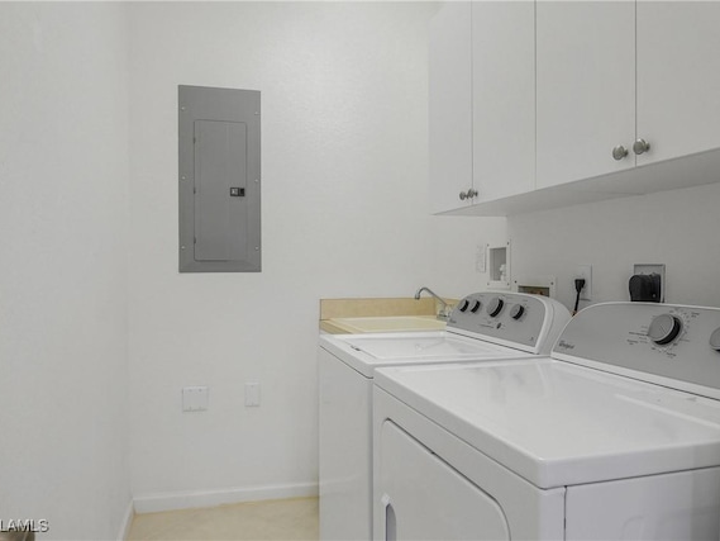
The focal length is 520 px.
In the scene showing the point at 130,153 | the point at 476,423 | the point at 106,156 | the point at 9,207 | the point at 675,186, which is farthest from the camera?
the point at 130,153

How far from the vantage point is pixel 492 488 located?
74cm

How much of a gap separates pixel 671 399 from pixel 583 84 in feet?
2.40

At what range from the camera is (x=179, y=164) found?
2551mm

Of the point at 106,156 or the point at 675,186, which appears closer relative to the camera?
the point at 675,186

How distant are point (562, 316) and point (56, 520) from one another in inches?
54.3

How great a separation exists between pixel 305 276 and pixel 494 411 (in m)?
1.93

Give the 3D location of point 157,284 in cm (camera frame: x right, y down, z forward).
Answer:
(-97, 7, 253)

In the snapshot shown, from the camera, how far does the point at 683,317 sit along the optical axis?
1.09m

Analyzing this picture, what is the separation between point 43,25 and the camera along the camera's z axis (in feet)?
3.87

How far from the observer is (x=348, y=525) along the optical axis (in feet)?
4.79

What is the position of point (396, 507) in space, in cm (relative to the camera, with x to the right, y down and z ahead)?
(8, 50, 110)

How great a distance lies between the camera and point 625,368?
1.14 m

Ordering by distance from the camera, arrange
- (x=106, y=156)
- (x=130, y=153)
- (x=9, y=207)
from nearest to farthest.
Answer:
1. (x=9, y=207)
2. (x=106, y=156)
3. (x=130, y=153)

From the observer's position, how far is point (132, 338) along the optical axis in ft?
8.21

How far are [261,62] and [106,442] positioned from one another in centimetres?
188

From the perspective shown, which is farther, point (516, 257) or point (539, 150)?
point (516, 257)

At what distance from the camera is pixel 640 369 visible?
1.10 m

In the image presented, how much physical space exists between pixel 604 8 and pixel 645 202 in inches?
21.7

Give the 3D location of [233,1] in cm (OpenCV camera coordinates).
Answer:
(-63, -134, 262)

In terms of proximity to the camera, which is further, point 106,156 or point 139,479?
point 139,479

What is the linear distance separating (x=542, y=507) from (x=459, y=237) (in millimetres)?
2032

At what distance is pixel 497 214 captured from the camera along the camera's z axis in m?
2.12
